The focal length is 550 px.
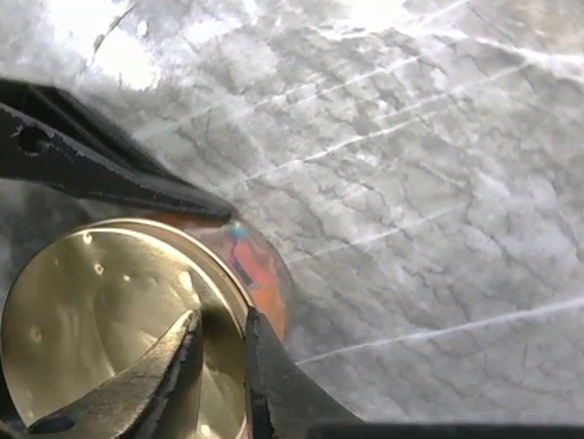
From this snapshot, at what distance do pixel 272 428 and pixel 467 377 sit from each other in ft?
0.49

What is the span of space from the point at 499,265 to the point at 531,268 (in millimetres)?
10

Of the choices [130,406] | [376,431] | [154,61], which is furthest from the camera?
[154,61]

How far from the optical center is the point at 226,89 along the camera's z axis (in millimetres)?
201

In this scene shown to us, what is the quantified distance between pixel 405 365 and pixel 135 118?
0.454 feet

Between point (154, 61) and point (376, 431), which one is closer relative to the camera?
point (376, 431)

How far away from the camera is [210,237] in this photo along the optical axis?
178mm

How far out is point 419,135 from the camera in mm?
191

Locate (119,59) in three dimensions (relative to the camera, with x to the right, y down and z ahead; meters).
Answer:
(-0.065, -0.060, 0.207)

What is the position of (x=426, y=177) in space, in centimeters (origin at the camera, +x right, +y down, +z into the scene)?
(4.5, -1.4, 19.3)

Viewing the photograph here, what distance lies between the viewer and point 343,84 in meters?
0.19

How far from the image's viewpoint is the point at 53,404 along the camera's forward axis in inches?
6.25

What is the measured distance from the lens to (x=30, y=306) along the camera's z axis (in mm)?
156

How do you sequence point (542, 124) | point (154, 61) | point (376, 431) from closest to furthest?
point (376, 431)
point (542, 124)
point (154, 61)

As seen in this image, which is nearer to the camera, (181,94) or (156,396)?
(156,396)

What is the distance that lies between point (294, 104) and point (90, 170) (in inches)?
3.00

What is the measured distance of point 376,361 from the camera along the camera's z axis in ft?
0.69

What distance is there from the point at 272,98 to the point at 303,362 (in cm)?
10.1

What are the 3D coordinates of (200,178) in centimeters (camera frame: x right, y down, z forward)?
(-3.5, -1.5, 20.9)

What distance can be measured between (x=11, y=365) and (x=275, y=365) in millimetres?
103

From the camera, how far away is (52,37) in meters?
0.21

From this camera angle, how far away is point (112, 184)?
16.4 centimetres

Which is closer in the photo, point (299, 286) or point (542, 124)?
point (542, 124)
